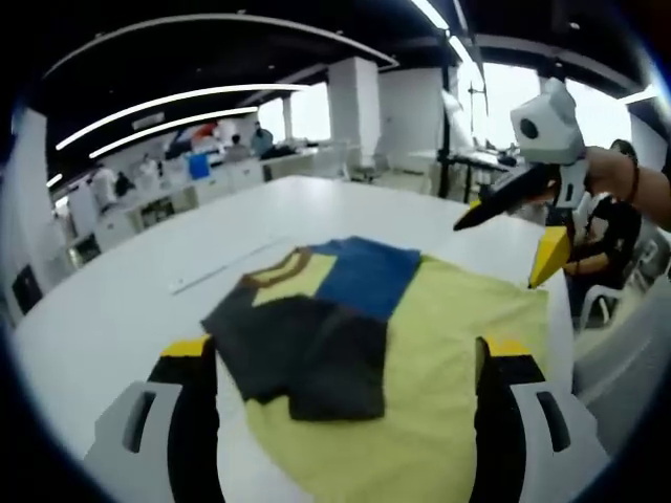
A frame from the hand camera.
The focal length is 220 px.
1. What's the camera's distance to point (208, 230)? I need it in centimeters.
56.6 cm
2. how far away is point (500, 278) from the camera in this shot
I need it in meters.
0.295 m
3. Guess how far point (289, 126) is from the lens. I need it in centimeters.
535.3 cm
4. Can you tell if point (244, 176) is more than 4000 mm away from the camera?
no
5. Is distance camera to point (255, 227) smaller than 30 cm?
no
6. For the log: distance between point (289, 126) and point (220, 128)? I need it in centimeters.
199.3 cm
